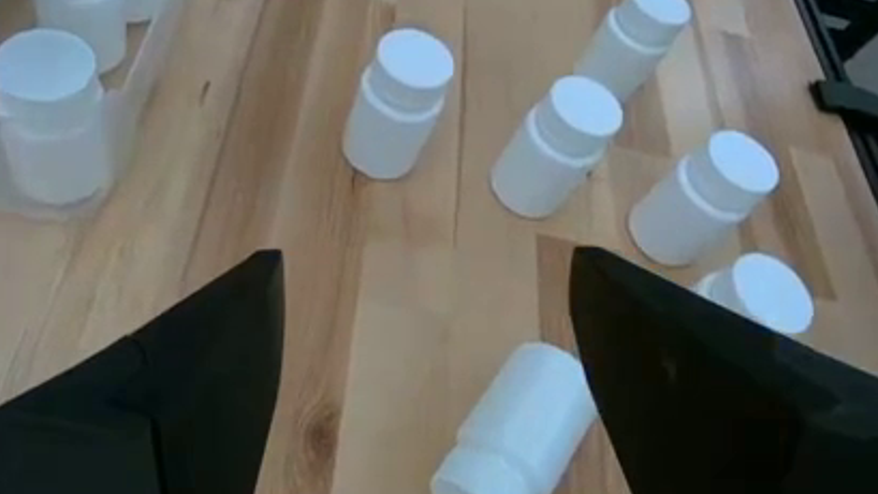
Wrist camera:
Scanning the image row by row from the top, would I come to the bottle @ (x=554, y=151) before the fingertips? Yes.
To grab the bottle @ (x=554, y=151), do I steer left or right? I'd say right.
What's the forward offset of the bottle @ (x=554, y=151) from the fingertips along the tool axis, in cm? Something like 20.8 cm.
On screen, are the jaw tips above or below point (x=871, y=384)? In the image, the jaw tips are above point (x=871, y=384).
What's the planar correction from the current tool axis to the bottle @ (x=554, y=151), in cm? It's 7.4 cm to the right and 5.1 cm down in the gripper's frame.
